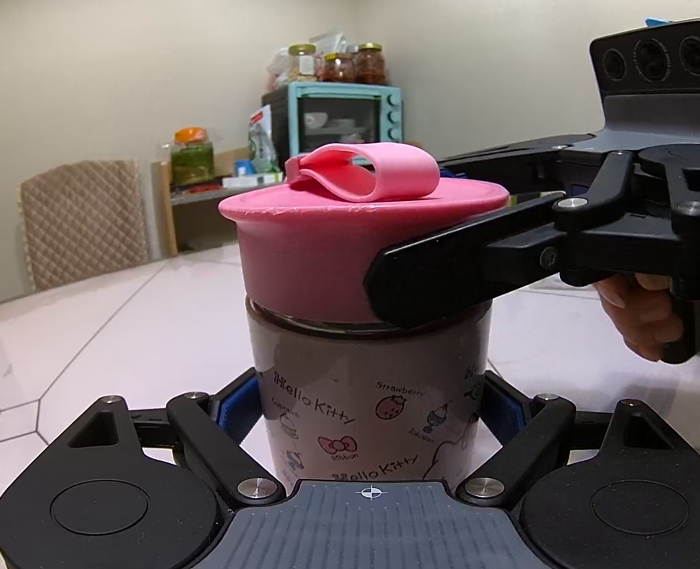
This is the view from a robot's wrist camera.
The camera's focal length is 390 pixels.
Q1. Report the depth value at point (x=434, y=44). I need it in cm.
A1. 110.3

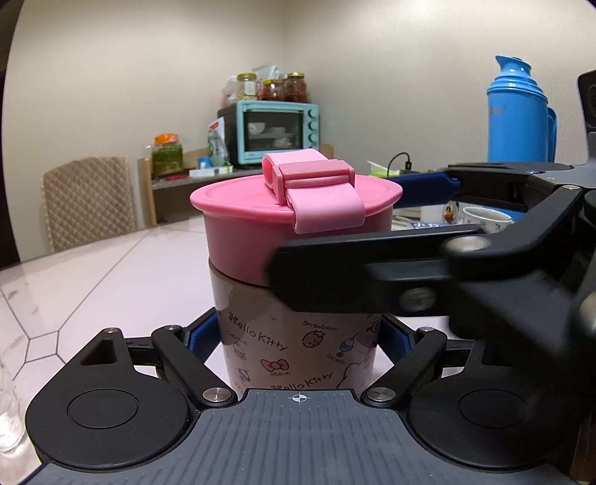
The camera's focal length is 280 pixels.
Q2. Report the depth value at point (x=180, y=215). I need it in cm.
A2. 123.8

